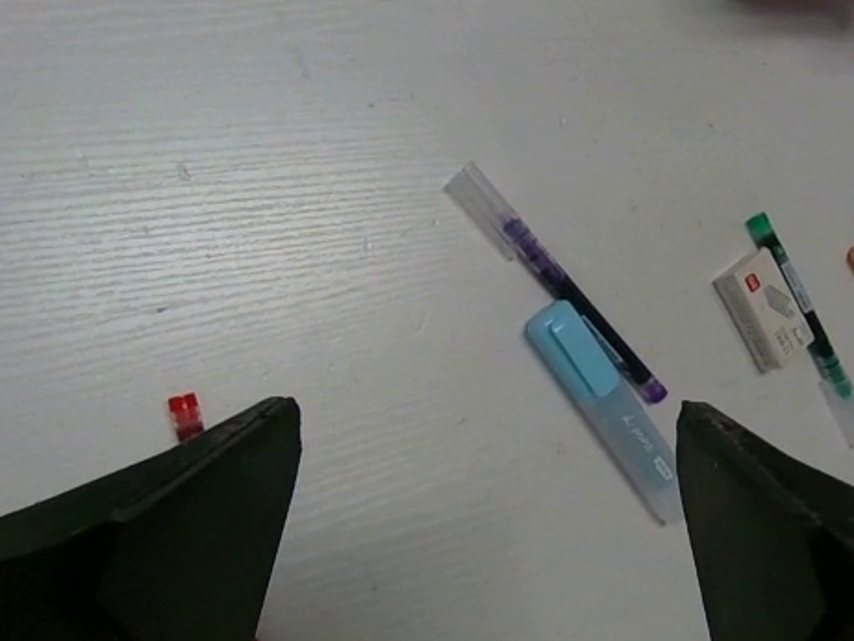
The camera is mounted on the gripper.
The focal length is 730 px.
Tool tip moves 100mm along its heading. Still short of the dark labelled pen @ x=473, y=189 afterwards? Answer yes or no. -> Yes
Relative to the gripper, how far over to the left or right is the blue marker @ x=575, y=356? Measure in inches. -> 1.3in right, roughly.
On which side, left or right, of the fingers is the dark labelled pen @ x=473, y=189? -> From what I can see, left.
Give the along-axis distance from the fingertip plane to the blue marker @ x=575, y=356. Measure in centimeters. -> 11.1cm.
